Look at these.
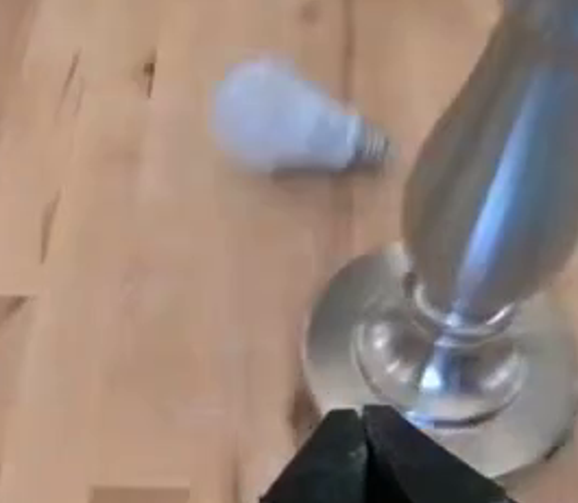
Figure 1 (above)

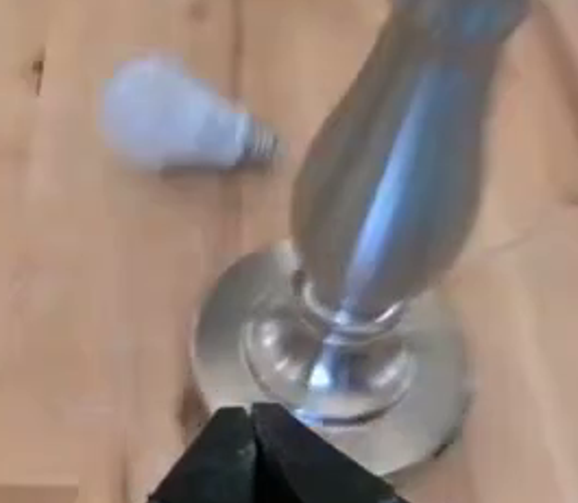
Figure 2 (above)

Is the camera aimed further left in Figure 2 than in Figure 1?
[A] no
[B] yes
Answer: A
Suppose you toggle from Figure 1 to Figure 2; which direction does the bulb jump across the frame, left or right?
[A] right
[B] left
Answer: B
